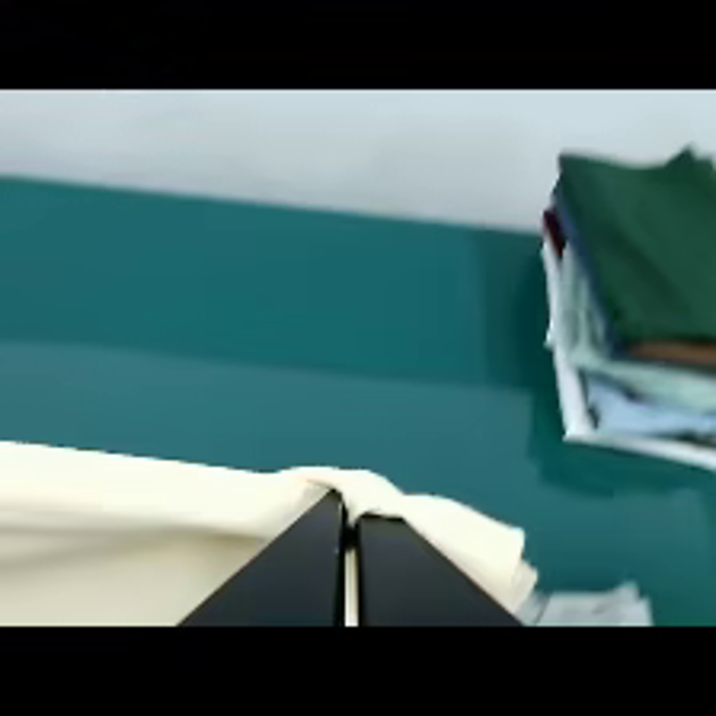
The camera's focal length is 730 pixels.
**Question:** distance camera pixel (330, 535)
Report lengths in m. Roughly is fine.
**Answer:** 0.14 m

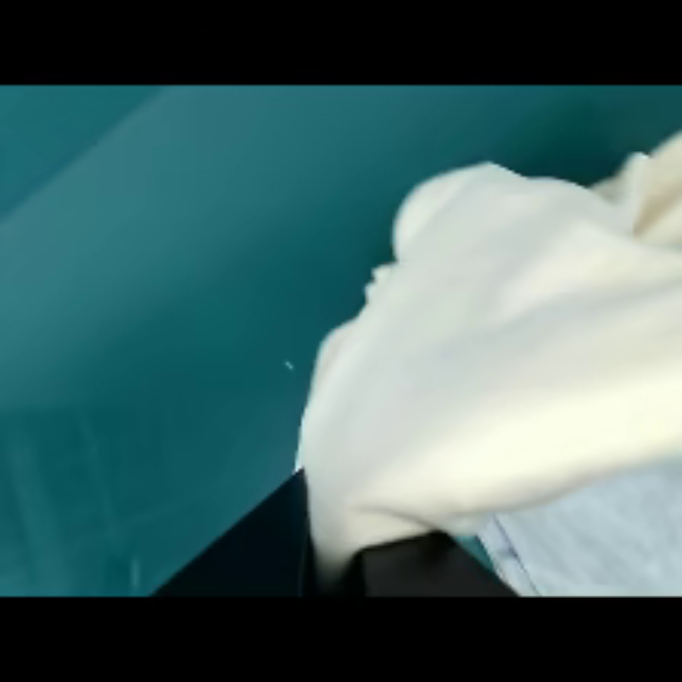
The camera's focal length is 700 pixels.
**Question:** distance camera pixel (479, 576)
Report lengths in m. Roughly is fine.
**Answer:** 0.11 m

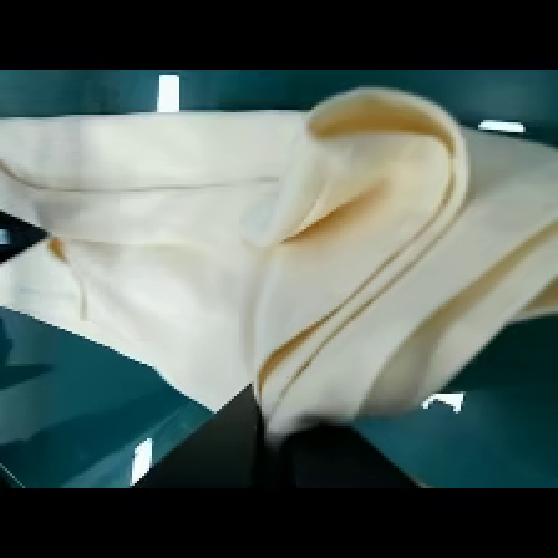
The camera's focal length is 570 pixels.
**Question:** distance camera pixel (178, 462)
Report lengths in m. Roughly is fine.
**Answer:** 0.11 m

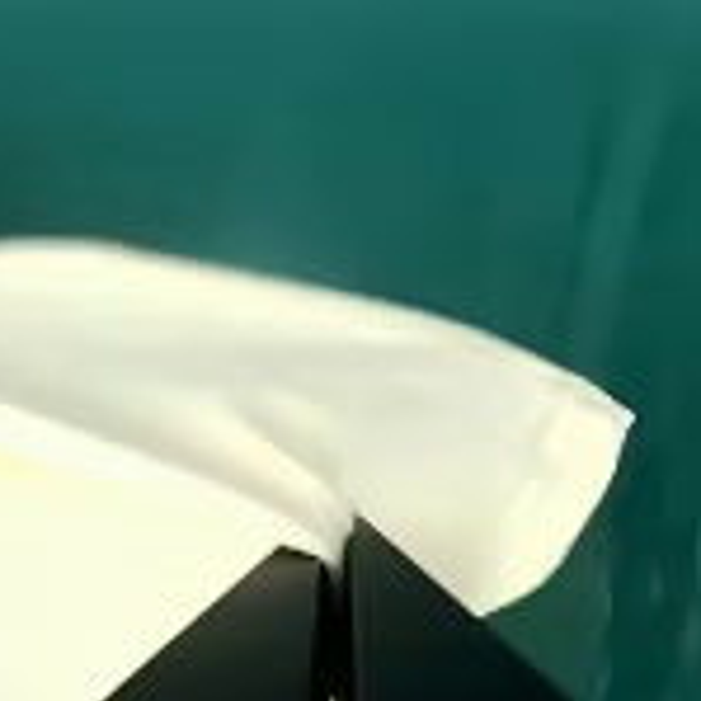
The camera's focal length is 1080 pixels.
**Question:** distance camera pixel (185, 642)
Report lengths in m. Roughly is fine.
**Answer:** 0.12 m

